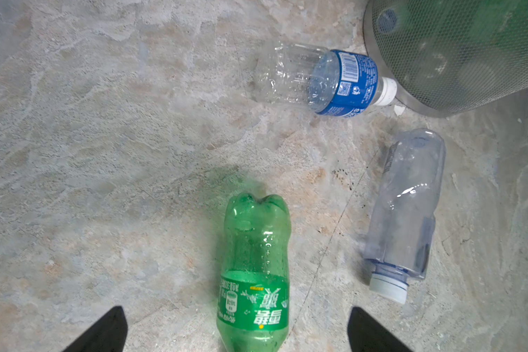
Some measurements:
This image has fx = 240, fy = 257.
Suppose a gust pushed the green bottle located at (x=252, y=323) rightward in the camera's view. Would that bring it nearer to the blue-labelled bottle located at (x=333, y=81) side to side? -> Yes
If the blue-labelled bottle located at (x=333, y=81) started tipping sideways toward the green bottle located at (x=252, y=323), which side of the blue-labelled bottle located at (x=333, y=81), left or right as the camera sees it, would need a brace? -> Left
